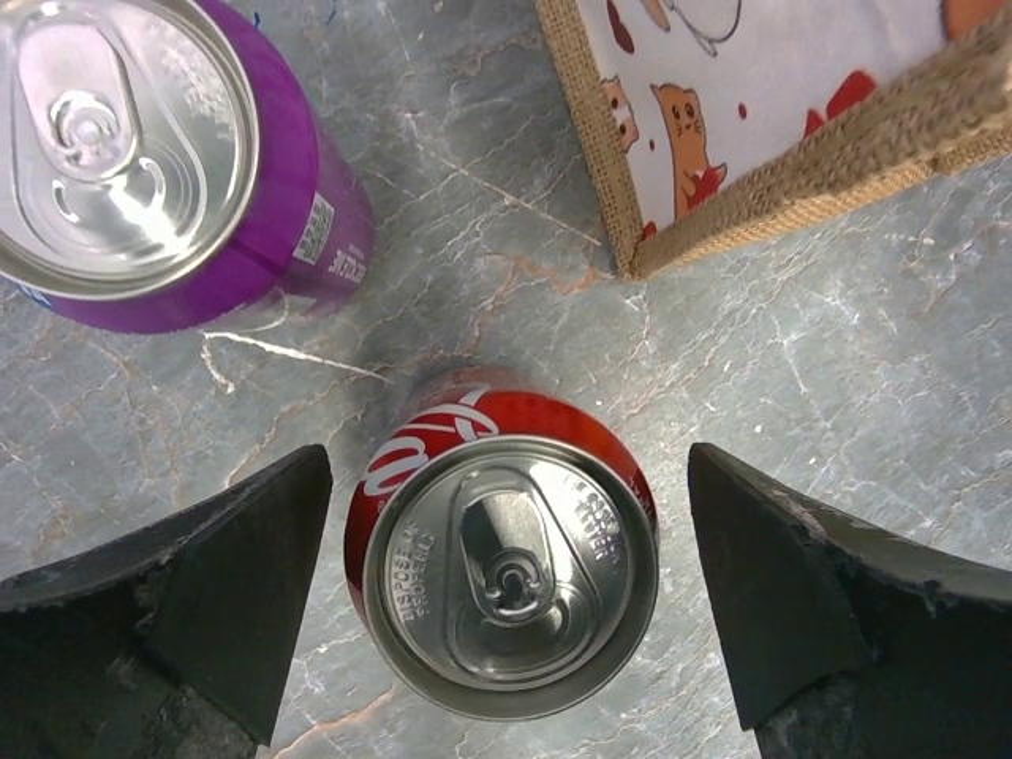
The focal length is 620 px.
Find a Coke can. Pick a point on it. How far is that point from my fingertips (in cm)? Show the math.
Where the fingertips would meet: pixel (505, 458), depth ≈ 14.9 cm
Coke can: pixel (500, 536), depth ≈ 10.9 cm
Forward = object depth - fingertip depth = 10.9 - 14.9 = -4.0 cm
Right of the fingertips ≈ 0.0 cm
Down from the fingertips ≈ 0.9 cm
Straight-line distance = √(forward² + right² + down²) = √((-4.0)² + 0.0² + 0.9²) = 4.1 cm
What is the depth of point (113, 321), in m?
0.109
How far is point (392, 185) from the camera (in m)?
0.211
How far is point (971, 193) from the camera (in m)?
0.233
